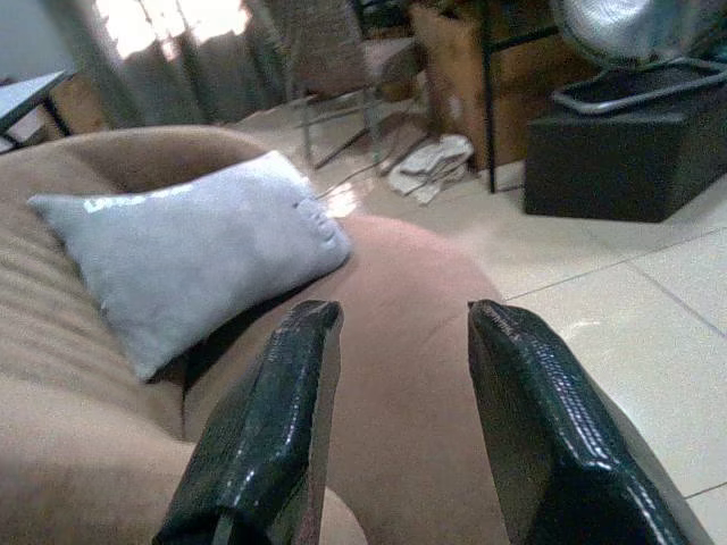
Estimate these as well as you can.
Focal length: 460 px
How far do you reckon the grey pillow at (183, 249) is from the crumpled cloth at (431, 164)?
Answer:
45.2 inches
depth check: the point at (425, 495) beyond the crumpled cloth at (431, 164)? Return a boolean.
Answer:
False
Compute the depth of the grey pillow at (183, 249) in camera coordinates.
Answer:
24.7 inches
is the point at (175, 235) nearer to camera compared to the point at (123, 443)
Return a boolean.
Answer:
False
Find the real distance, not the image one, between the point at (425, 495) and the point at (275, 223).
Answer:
16.9 inches
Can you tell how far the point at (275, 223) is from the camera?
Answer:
27.6 inches
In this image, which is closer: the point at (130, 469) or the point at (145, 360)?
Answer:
The point at (130, 469)
